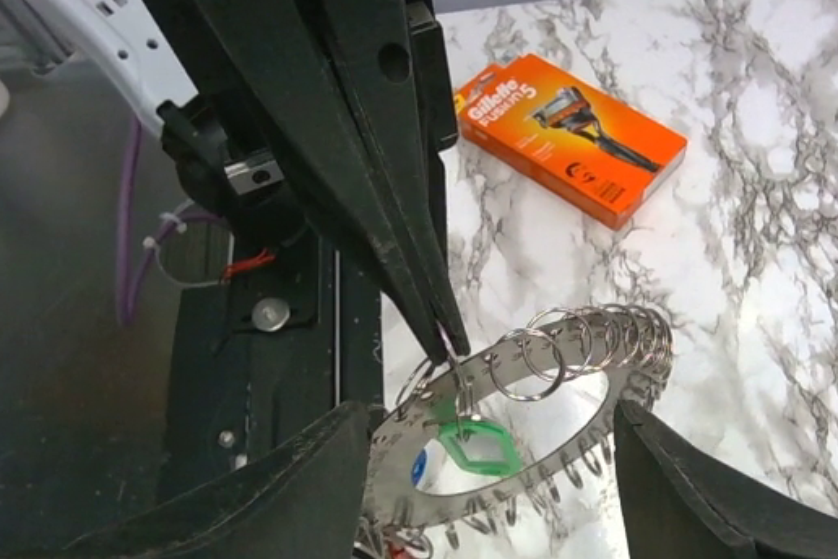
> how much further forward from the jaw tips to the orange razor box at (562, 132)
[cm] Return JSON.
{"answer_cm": 40.3}
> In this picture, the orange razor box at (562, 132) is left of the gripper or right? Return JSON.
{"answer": "right"}
